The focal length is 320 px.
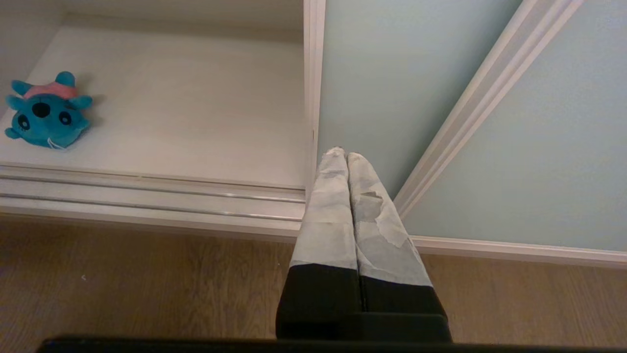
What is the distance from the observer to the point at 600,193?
438 mm

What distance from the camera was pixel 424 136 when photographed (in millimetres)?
404

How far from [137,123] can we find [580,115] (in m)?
0.826

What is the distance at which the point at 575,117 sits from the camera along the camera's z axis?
302 millimetres

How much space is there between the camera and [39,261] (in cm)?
68.7

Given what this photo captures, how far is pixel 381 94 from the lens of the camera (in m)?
0.345

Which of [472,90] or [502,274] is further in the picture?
[502,274]

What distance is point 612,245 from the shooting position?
0.634 metres

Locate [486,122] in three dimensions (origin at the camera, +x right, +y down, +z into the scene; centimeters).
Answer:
(17.2, -5.5, 31.4)

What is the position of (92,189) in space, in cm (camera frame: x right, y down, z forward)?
(-49.4, 2.6, 69.0)

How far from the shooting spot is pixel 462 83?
31.8 centimetres

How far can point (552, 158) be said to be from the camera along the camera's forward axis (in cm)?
36.5

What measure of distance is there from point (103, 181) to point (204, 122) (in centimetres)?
25.7

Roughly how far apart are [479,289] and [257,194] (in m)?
0.543

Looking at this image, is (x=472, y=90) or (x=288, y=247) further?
(x=288, y=247)

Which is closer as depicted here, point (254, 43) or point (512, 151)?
point (512, 151)

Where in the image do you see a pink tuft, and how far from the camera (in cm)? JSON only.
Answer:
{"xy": [54, 89], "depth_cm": 71.3}

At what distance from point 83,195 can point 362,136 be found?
638mm
